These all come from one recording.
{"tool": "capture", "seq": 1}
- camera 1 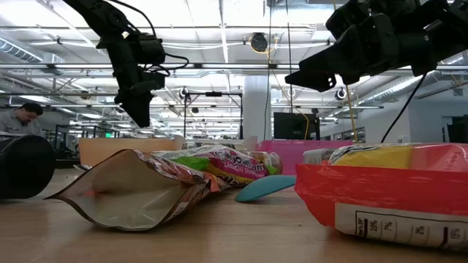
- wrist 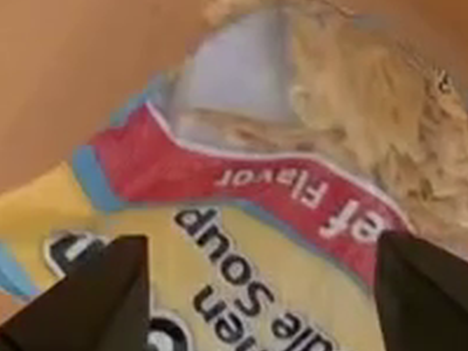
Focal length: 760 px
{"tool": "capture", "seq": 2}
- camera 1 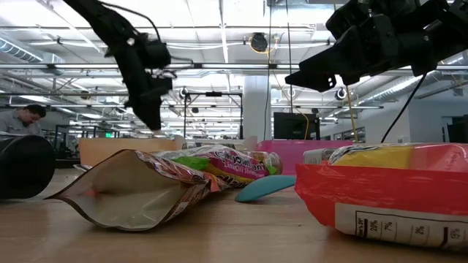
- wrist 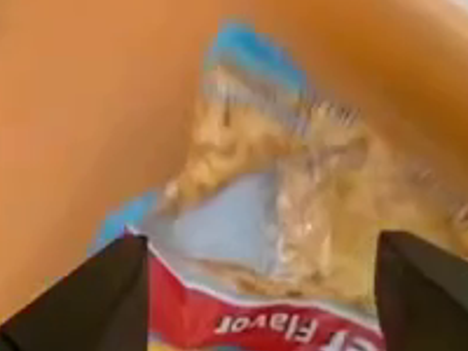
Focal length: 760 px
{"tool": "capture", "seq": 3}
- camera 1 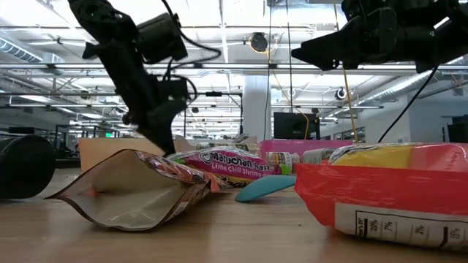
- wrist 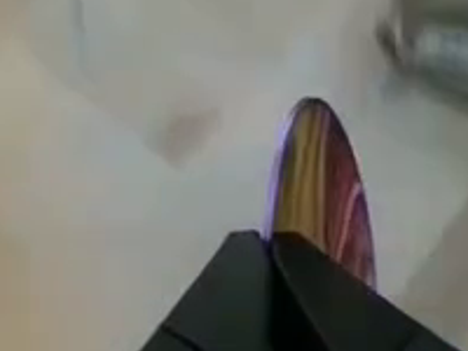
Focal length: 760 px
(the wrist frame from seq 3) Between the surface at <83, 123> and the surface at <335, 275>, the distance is 3.1 in.
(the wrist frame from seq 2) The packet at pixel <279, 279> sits 6.6 in from the camera.
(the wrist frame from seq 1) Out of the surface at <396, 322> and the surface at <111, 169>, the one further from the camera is the surface at <111, 169>.
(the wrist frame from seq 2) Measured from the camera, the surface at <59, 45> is 8.4 in away.
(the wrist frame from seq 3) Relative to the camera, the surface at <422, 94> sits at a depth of 6.0 in.
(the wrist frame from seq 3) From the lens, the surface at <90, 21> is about 6.2 in away.
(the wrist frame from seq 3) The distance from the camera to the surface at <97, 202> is 5.9 in.
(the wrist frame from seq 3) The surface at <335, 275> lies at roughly 3.6 in from the camera.
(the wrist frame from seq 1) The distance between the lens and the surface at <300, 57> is 6.7 in.
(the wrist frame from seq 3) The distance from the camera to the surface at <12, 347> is 5.7 in.
